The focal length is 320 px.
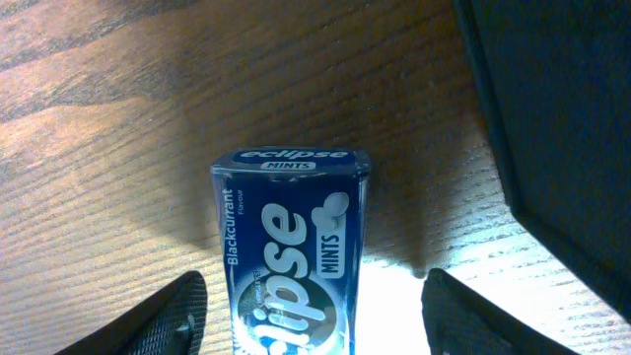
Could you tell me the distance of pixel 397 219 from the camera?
0.098m

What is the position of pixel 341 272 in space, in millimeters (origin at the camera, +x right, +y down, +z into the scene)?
(7, 24, 79)

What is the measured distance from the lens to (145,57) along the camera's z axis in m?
0.095

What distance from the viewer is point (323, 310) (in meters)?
0.083

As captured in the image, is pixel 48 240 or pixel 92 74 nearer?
pixel 92 74

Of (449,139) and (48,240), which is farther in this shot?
(48,240)

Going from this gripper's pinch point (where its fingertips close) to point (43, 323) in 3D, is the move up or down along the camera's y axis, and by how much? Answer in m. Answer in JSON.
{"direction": "down", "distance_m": 0.029}

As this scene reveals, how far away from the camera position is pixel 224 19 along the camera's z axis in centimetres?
8.8

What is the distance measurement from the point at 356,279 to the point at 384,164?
0.034 metres

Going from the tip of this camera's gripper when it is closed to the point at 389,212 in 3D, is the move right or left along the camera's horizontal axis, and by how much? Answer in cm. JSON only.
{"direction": "right", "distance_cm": 2.4}

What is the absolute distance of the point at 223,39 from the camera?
3.54 inches

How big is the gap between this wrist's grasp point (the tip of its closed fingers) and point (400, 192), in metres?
0.040

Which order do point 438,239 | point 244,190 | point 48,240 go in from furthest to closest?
point 48,240 → point 438,239 → point 244,190

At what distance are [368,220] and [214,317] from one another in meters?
0.071

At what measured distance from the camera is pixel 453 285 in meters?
0.082

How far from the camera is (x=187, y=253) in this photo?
0.373 feet

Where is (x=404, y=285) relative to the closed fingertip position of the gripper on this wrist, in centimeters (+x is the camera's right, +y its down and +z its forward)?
(3.0, 0.1, 0.9)

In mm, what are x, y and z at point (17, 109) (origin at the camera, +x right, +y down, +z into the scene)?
(-100, -22, 107)

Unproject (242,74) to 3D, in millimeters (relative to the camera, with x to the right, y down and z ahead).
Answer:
(-20, -29, 92)

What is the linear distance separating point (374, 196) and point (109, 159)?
0.290ft

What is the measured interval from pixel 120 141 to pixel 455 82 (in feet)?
0.341

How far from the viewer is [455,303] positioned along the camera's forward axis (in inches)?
2.89

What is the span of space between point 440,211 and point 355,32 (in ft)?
0.186

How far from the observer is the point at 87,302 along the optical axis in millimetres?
129

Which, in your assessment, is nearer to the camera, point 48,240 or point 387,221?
point 387,221

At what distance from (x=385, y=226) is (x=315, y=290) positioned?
31 mm

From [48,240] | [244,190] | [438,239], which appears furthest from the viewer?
[48,240]
